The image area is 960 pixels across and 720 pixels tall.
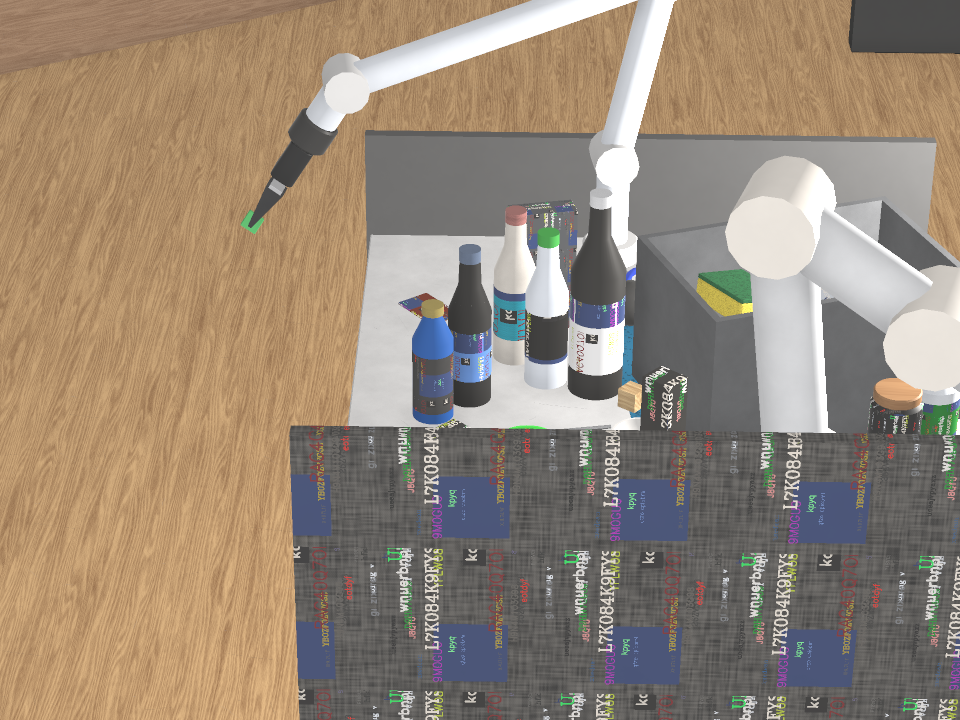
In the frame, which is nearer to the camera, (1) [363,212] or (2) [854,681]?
(2) [854,681]

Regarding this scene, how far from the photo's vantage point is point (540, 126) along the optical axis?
6.326 metres

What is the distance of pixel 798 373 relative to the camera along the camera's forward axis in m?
3.065

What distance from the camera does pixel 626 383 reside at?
351.3 centimetres

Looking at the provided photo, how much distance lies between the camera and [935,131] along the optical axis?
20.717ft

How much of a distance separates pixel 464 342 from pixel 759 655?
0.816 m

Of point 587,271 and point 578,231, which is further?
point 578,231

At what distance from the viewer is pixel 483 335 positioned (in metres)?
3.462

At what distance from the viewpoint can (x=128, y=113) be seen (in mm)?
6379

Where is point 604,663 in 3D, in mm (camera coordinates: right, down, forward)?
(138, 336, 2810)

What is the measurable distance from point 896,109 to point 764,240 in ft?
11.707

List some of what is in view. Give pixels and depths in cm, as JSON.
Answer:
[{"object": "block", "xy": [630, 396], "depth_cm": 349.2}]

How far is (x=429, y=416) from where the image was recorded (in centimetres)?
346.5

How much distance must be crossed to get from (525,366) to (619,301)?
0.181m

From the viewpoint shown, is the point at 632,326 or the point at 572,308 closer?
the point at 572,308

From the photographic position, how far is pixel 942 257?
135.56 inches

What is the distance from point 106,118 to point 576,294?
3120 millimetres

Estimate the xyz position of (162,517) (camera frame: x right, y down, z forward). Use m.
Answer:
(-0.596, 0.296, 4.774)
